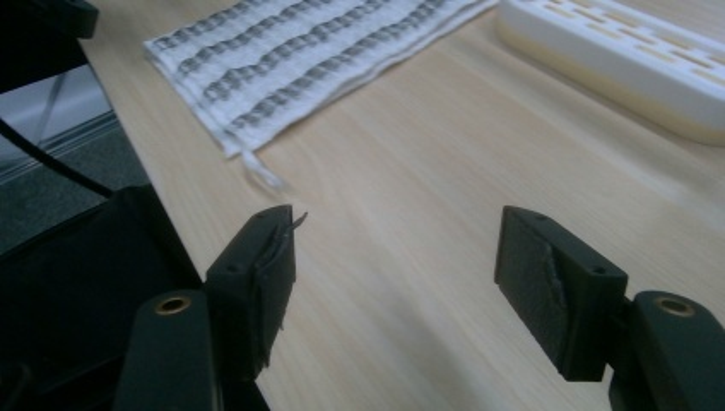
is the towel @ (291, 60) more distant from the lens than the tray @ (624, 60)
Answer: Yes
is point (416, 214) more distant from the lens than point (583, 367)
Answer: Yes
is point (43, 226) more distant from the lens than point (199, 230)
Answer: Yes
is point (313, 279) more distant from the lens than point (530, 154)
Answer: No
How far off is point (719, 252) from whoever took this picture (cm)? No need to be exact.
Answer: 15 cm
